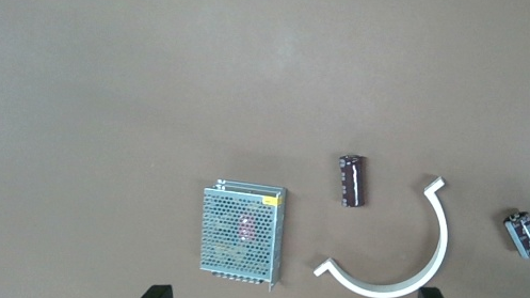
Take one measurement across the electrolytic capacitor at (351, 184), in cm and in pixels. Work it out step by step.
True size: about 6.3 cm
Edge pixels: (351, 155), (351, 206)
Apparent size = 206 - 155 = 51 px
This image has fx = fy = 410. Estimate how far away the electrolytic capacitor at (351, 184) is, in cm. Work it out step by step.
Depth = focal length * true size / apparent size = 410 * 6.3 / 51 = 50.6 cm
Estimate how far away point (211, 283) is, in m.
0.583
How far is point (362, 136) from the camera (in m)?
0.524
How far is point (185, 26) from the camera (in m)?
0.557
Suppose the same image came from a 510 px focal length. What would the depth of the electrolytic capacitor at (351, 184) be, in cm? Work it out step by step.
Depth = focal length * true size / apparent size = 510 * 6.3 / 51 = 63.0 cm
